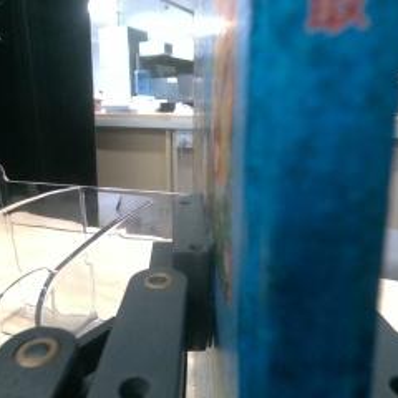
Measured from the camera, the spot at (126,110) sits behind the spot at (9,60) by 0.5 meters.
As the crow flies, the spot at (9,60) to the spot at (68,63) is 0.2 meters.
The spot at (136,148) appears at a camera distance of 1.7 meters.
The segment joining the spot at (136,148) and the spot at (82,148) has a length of 0.3 meters.
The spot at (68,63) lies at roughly 1.4 meters from the camera.
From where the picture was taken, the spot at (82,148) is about 1.5 meters away.
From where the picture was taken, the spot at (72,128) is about 1.5 meters away.
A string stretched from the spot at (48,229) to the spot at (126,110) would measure 1.7 meters.
